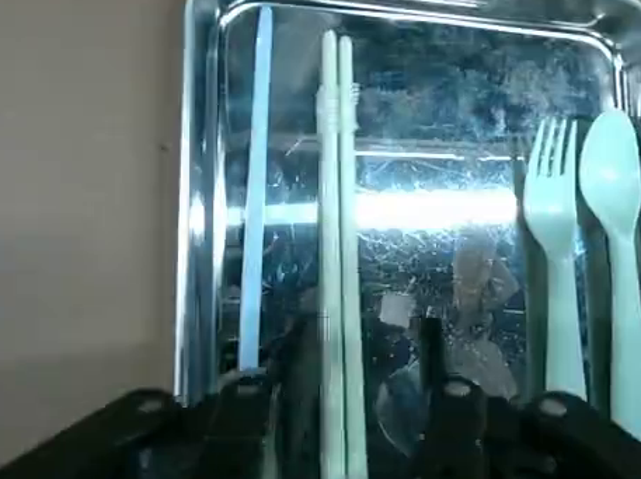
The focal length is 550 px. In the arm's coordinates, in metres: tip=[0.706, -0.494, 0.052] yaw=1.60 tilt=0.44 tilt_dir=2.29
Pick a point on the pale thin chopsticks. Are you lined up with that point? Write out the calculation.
Pale thin chopsticks: at (337, 244)
Going straight down, the gripper lands at: (336, 324)
Gap right in the picture: about 0.001 m
Gap up in the picture: about 0.029 m
Picture right, in the arm's axes = (cos(yaw), sin(yaw)) = (cos(1.60), sin(1.60)) = (-0.029, 1.000)
Picture up, in the arm's axes = (-sin(yaw), cos(yaw)) = (-1.000, -0.029)
Move = gap right * picture right + gap up * picture up = 0.001 * (-0.029, 1.000) + 0.029 * (-1.000, -0.029) = (-0.029, 0.000) m
Target = tip + move = (0.706, -0.494) + (-0.029, 0.000) = (0.677, -0.494) m
Length of the move = sqrt((-0.029)^2 + 0.000^2) = 0.029 m
Lined up (within 0.02 m)? 0.029 >= 0.02, so no
